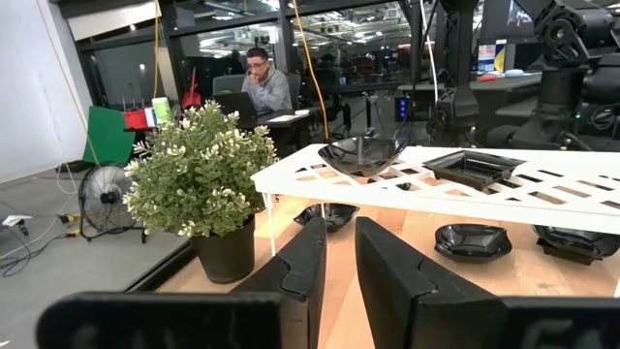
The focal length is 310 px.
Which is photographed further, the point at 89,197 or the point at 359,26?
the point at 359,26

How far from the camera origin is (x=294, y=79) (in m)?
2.918

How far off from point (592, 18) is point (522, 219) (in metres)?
0.401

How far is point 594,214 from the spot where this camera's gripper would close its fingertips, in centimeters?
18.3

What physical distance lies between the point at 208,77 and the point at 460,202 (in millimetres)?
4194

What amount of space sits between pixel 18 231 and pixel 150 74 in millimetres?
2274

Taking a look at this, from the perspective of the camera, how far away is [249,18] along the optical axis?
3724 millimetres

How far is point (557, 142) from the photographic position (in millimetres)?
452

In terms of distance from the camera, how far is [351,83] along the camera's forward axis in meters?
3.493

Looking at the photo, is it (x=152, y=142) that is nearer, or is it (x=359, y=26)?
(x=152, y=142)

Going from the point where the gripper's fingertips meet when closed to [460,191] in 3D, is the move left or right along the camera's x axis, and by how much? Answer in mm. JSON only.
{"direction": "right", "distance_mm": 103}

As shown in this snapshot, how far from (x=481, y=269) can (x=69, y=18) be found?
210.85 inches

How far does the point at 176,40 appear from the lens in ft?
12.781

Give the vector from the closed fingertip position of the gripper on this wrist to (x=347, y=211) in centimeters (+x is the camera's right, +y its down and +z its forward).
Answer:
(4.6, 3.6, 40.4)

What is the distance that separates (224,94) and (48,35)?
2917mm

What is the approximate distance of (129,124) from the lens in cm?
254.3

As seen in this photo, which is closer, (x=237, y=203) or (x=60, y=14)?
(x=237, y=203)

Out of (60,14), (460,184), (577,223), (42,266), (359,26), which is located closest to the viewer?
(577,223)

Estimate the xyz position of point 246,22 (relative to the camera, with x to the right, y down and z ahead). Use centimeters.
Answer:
(-79.4, -185.6, 373.9)

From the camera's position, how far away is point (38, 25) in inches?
141.67

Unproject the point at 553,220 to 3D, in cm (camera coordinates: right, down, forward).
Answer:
(15.7, 2.8, 20.2)

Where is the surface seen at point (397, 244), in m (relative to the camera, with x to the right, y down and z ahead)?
(0.022, 0.017, 0.081)

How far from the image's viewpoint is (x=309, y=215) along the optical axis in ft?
1.684

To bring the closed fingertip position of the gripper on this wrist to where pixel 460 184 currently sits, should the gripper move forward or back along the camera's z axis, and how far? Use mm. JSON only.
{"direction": "forward", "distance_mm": 142}

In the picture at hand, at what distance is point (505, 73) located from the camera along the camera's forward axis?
1.423m

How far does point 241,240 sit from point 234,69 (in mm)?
3894

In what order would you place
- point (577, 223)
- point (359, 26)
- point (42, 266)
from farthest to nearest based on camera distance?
point (359, 26) → point (42, 266) → point (577, 223)
